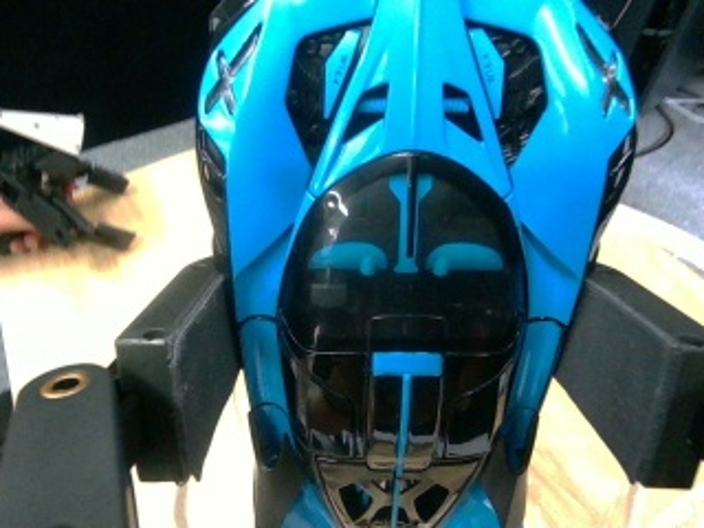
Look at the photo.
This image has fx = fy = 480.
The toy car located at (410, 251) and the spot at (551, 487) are 35.1 cm apart.
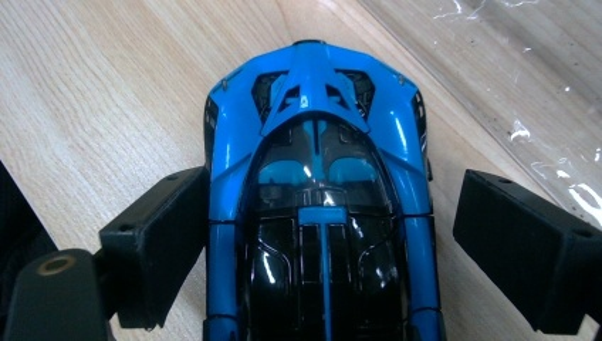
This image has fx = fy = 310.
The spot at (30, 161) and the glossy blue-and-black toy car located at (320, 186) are 11.3 cm apart.
